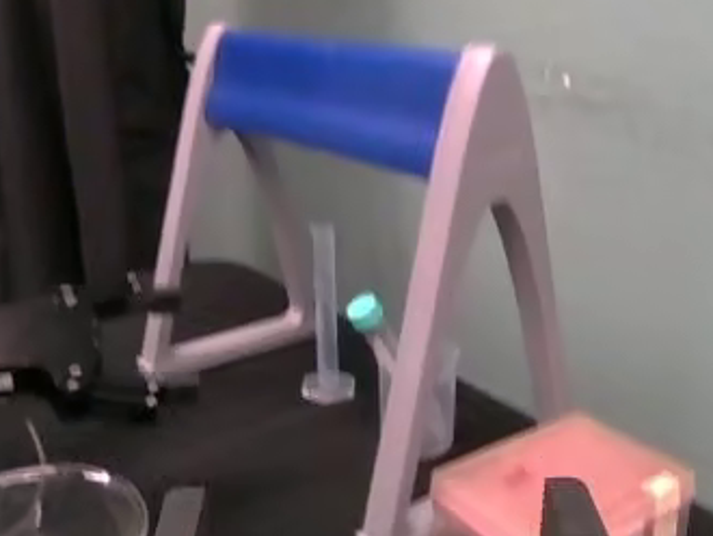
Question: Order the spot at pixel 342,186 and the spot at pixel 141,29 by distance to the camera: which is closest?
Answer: the spot at pixel 141,29

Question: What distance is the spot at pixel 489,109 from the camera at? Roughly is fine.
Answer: around 43 cm

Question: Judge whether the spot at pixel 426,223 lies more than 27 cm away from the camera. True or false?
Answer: true

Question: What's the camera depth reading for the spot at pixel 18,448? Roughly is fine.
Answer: around 59 cm

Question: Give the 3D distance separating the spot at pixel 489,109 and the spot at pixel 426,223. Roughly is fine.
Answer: around 7 cm

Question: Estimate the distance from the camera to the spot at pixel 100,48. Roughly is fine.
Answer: around 96 cm

